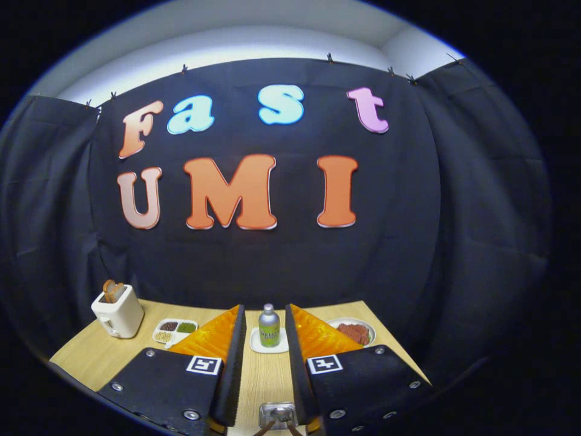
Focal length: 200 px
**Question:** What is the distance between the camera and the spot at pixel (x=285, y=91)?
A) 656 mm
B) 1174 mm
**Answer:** A)

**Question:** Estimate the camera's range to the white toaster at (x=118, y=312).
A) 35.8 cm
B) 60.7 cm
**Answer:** A)

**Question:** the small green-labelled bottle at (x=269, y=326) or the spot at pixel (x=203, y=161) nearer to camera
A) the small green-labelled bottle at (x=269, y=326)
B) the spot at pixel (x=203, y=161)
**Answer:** A)

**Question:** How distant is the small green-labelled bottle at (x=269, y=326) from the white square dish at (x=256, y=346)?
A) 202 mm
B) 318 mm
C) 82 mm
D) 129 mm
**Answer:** D)

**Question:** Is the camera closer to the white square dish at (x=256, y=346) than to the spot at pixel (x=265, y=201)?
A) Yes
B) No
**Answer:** A)

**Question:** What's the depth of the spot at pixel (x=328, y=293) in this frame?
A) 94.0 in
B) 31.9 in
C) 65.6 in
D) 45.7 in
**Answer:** B)

